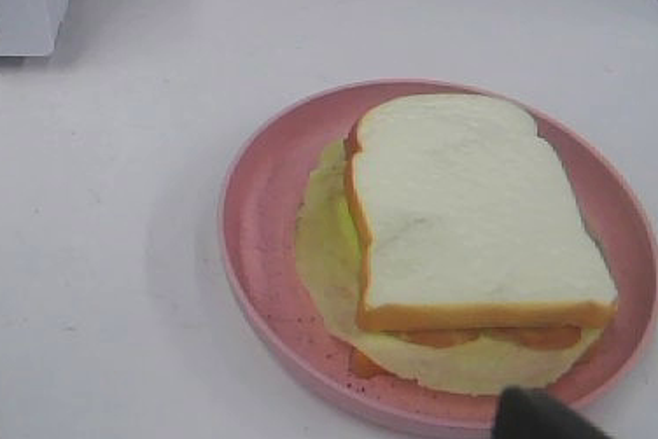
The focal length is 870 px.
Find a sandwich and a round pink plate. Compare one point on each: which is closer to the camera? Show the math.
Sandwich: at (447, 257), depth ~ 37.5 cm
Round pink plate: at (268, 175), depth ~ 45.8 cm
Compare the depths: 37.5 < 45.8
Closer: sandwich
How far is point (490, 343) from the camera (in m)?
0.38
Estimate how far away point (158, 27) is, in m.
0.56
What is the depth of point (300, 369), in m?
0.38
